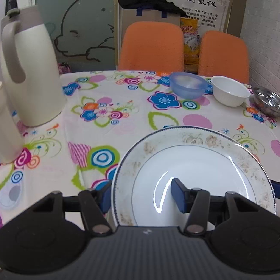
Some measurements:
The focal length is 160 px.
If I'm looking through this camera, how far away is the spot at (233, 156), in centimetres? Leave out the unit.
16.7
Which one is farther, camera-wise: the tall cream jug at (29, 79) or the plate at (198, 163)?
tall cream jug
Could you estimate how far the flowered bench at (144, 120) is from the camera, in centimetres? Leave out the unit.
31.2
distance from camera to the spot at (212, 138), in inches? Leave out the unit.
6.9
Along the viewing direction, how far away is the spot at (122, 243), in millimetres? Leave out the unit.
52
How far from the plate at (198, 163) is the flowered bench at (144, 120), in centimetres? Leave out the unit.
16.7
